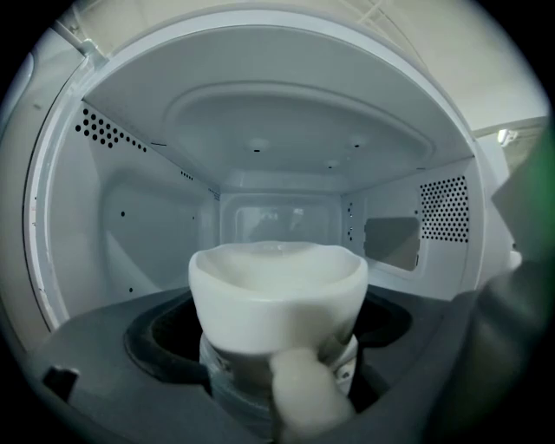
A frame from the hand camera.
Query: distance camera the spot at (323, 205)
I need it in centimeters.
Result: around 30.6 cm
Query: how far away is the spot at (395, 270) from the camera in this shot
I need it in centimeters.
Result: around 14.9 cm
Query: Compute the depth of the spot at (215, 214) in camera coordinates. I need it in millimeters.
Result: around 250 mm
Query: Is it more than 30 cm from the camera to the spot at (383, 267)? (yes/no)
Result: no
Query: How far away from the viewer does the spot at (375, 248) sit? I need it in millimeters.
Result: around 198 mm
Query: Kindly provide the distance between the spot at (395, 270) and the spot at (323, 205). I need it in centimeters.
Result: around 20.4 cm
